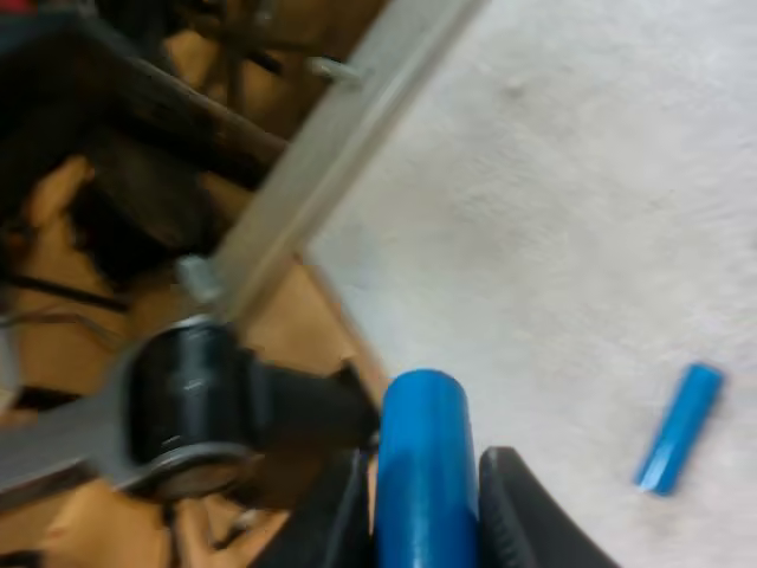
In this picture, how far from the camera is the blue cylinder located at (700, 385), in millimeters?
346 mm
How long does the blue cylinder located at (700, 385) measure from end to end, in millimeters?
65 mm
